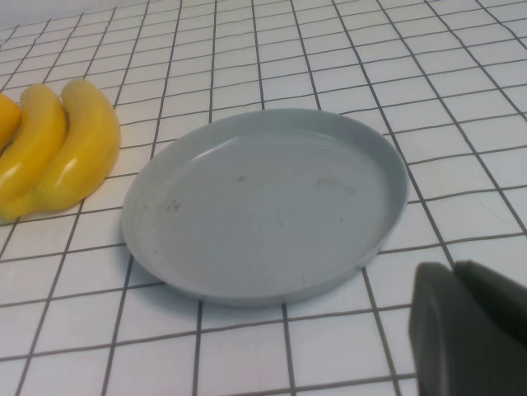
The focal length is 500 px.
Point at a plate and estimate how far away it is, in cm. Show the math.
Location: (268, 205)
Opposite edges: (122, 230), (407, 185)
Apparent span = sqrt((407 - 122)**2 + (230 - 185)**2) = 289 px
Physical span ~ 19.0 cm
Depth = focal length * physical span / apparent span = 500 * 19.0 / 289 = 32.9 cm
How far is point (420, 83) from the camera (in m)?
0.442
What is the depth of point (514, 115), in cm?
38.4
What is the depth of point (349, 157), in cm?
37.6
